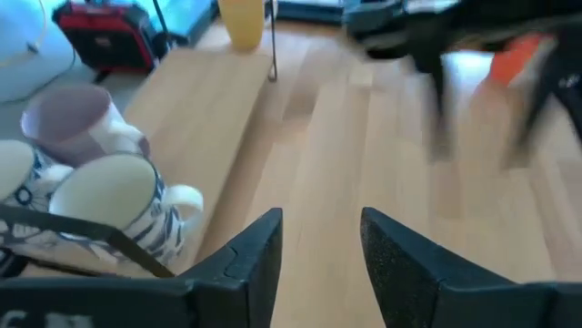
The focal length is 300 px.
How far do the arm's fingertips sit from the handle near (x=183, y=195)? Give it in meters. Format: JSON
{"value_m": 0.175}

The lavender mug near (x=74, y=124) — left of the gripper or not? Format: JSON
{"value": true}

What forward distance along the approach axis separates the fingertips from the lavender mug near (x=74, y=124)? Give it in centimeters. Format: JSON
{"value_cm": 23.0}

